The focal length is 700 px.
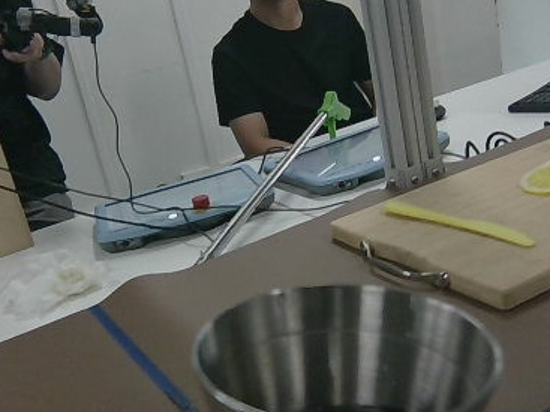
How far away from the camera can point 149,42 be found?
2.601 metres

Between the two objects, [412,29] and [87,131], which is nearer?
[412,29]

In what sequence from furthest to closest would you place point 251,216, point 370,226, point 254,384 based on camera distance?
point 251,216
point 370,226
point 254,384

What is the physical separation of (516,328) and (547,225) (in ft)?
0.482

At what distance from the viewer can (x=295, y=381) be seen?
0.129 m

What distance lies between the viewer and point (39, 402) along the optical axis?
0.523 meters

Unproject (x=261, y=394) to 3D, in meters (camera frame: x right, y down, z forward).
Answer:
(-0.002, 0.034, 0.126)

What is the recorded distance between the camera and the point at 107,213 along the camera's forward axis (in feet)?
4.007

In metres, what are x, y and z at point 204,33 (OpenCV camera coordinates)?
(-0.272, -0.668, 2.700)

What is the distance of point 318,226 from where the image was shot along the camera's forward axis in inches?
29.44

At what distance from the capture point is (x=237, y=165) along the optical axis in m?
1.349

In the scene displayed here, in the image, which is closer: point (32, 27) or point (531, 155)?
point (531, 155)

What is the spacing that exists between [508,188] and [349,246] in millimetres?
173

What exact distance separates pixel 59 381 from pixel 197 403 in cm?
13.4

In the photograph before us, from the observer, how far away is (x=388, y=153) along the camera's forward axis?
799mm

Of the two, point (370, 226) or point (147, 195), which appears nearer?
point (370, 226)

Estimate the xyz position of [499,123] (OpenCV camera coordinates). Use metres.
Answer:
(0.449, -0.165, 1.388)

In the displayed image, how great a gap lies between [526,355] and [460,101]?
126.2cm

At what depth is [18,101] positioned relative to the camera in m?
1.537

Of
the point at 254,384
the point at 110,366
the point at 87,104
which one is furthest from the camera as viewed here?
the point at 87,104

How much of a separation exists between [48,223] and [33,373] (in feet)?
3.089

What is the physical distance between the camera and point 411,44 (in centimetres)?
76.4

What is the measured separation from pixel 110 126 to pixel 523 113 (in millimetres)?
1605
